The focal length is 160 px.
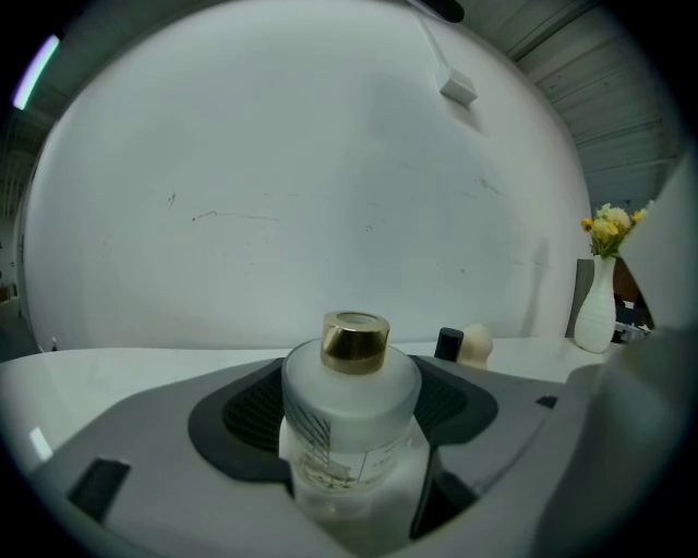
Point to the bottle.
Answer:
(349, 402)

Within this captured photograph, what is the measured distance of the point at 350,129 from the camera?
0.20 m

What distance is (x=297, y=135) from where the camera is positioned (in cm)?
19.2

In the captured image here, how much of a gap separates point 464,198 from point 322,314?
317 millimetres

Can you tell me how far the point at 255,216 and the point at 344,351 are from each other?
0.22m

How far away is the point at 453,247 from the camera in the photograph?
25.3 centimetres

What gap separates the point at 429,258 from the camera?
24.7cm

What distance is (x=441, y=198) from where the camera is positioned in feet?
0.79

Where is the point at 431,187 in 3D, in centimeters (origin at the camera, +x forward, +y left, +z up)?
(23.5, -13.6, 15.0)

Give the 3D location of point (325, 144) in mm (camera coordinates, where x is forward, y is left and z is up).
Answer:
(201, 34, 197)

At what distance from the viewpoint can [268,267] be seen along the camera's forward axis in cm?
20.8

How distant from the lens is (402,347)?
237 mm

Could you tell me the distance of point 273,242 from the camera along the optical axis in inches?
8.09

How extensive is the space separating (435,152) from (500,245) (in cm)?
23.4

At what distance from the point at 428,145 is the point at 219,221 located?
0.36 m

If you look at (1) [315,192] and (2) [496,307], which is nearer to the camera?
(1) [315,192]

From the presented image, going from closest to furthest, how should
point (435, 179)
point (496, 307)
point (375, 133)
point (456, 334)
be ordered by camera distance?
point (456, 334), point (375, 133), point (435, 179), point (496, 307)

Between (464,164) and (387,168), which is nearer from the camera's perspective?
(387,168)
